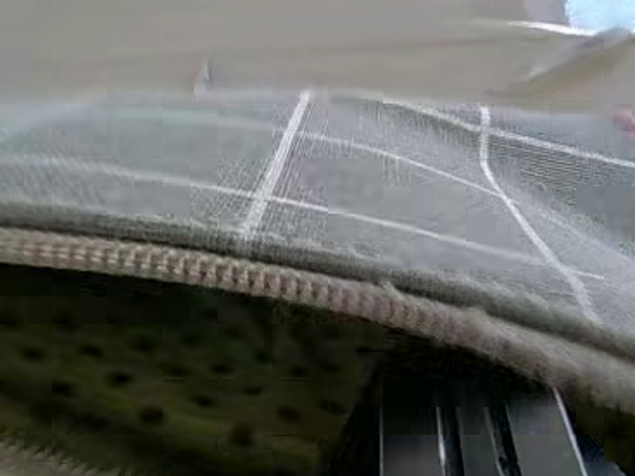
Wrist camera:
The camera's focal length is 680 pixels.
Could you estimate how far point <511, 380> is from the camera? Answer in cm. 6.7 cm
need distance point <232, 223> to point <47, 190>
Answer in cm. 2.2 cm
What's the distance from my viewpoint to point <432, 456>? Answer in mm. 62 mm
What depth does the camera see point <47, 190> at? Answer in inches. 3.1 in
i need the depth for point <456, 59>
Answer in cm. 24.1 cm
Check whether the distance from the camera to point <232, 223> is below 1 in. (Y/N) N
